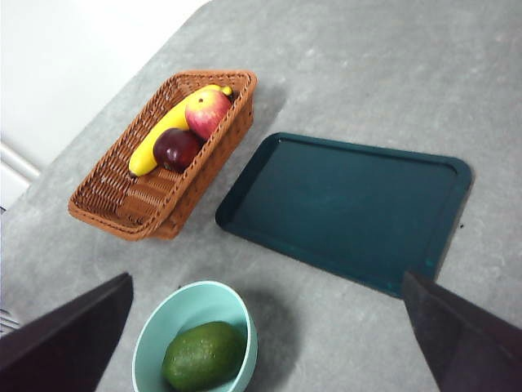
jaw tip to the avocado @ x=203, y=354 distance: 0.238 m.
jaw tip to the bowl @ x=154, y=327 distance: 0.286 m.
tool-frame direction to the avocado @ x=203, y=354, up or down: Down.
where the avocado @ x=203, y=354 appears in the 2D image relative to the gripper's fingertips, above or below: Below.
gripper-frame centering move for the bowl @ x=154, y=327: Left: 0.112 m, down: 0.182 m.
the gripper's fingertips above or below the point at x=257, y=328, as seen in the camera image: Above.
